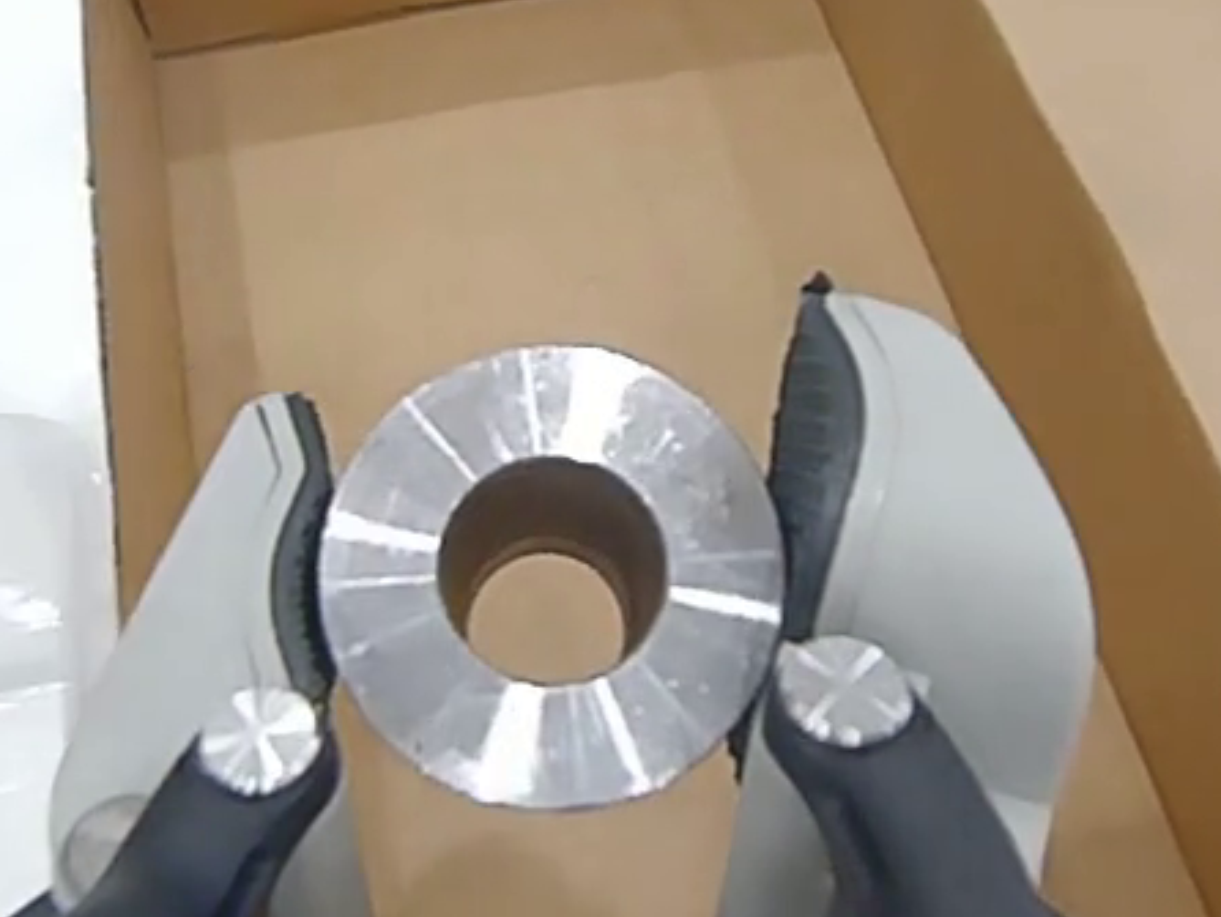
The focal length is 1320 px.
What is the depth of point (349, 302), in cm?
34.9
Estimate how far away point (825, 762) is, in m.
0.086
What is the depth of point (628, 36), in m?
0.395
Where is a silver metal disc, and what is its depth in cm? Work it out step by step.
Location: (527, 453)
Edges: (550, 346), (550, 808)
Apparent size = 808 − 346 = 462 px
True size ≈ 3.9 cm
Distance = focal length × true size / apparent size = 1320 × 3.9 / 462 = 11.1 cm
